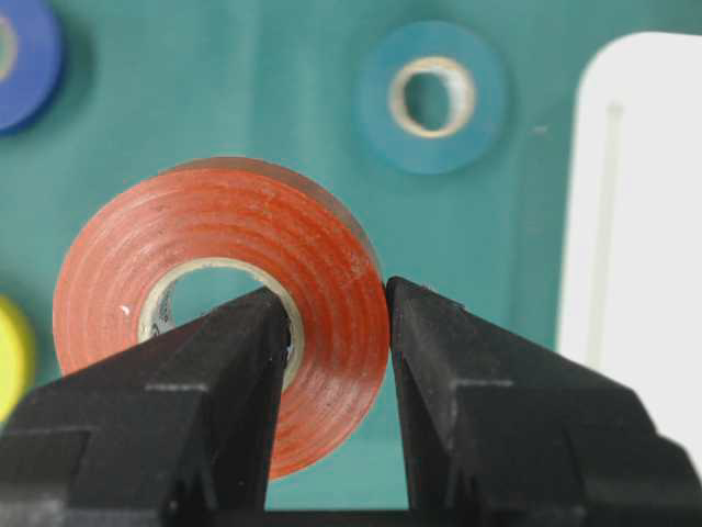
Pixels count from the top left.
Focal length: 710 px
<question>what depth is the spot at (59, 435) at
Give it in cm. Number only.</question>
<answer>8</answer>
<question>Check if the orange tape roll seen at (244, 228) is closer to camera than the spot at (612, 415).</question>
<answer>No</answer>
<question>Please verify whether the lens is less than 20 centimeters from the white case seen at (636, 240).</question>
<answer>No</answer>
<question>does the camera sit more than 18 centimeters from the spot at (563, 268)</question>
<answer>Yes</answer>
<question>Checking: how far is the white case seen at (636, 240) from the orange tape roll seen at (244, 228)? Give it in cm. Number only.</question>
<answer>28</answer>
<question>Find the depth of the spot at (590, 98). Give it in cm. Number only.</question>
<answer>31</answer>
